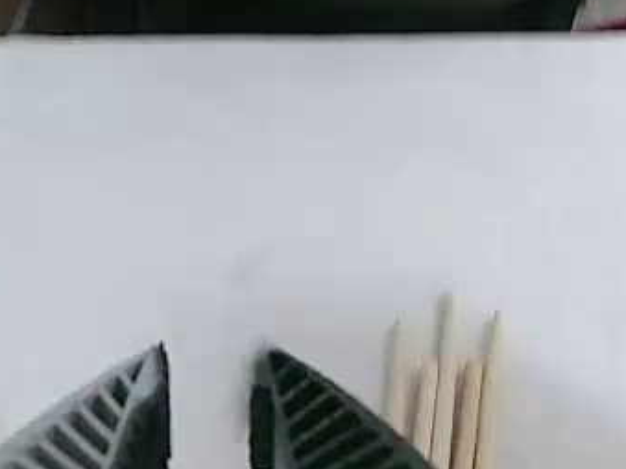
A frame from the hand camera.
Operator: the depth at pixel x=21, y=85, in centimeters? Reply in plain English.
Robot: Roughly 37.7 centimeters.
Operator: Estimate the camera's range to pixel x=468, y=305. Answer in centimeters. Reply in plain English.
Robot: 29.8 centimeters, roughly.
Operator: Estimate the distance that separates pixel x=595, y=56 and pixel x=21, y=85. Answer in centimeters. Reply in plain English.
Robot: It's about 26.7 centimeters.
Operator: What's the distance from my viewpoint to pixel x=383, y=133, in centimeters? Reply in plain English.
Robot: Depth: 36.1 centimeters.
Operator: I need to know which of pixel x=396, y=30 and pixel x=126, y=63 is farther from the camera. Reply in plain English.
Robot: It's pixel x=396, y=30.
